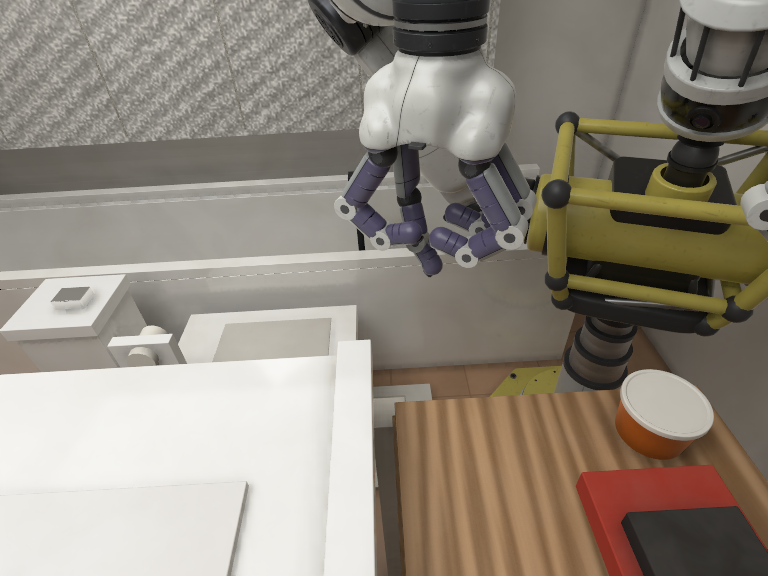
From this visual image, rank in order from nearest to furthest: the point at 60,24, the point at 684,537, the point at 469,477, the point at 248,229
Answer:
the point at 684,537 → the point at 469,477 → the point at 60,24 → the point at 248,229

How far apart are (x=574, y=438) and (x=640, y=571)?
22.3 cm

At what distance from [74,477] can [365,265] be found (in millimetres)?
1036

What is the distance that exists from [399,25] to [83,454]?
0.623 meters

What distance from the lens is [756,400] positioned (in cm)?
134.7

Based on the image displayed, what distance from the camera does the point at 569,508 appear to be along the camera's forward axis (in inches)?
23.19

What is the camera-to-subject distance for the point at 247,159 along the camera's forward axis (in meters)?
2.116

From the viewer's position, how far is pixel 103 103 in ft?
5.169

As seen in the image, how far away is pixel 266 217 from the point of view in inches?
78.75

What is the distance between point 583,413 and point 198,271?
1.235 meters

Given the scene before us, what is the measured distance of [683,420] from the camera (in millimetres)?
600

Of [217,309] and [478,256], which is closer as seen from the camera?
[478,256]

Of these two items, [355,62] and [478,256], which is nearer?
[478,256]

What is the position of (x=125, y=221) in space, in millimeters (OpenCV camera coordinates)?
(-1155, -297, 1987)

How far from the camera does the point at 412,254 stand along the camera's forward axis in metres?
1.472

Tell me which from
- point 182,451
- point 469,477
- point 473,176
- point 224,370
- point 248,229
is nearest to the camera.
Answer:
point 473,176

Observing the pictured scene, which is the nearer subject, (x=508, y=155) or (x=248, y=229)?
(x=508, y=155)

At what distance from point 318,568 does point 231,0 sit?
1.571m

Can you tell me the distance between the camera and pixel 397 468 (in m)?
0.681

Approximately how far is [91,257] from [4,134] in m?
0.630

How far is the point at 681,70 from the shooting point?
2.186 feet

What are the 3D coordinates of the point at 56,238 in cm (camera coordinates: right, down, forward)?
(-149.4, -22.6, 202.9)

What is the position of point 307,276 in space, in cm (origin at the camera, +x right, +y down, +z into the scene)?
(-25.9, -3.9, 150.4)
